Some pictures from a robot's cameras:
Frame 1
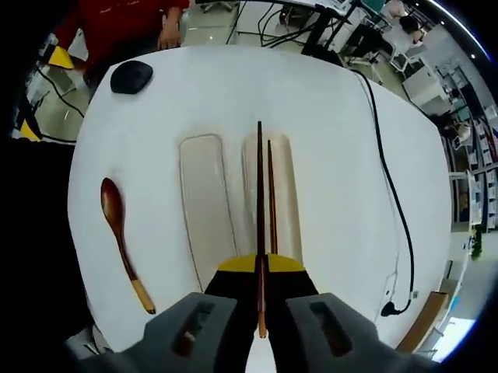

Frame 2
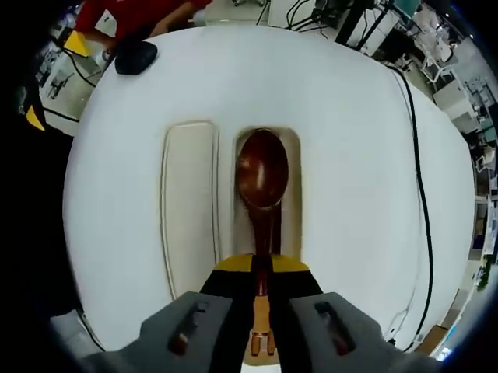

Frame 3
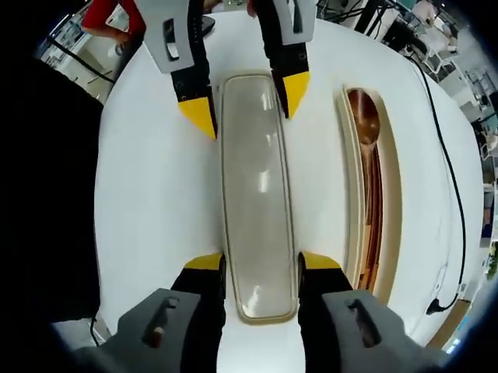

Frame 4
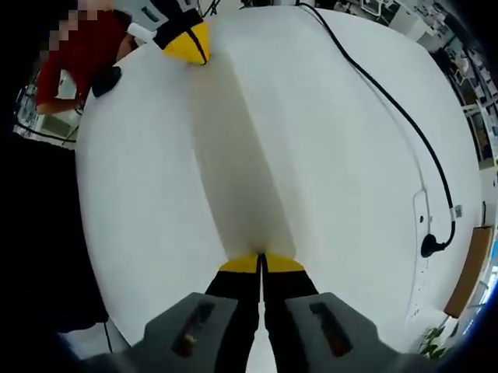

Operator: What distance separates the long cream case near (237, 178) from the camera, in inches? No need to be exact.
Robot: 6 in.
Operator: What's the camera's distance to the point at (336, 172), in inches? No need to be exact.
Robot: 6 in.
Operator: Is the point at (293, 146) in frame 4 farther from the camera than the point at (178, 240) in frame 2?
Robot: Yes.
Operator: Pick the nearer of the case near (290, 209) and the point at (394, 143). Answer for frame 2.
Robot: The case near (290, 209).
